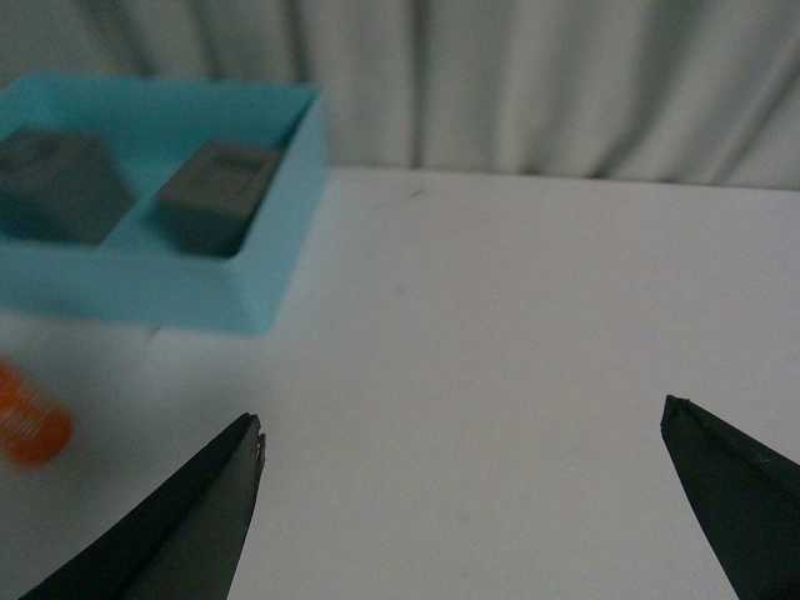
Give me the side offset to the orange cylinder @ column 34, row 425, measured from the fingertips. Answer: Around 259 millimetres left.
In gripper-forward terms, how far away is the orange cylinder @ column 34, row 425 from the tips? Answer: Still 174 millimetres.
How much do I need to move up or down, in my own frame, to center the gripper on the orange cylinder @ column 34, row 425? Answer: Move 170 millimetres down.
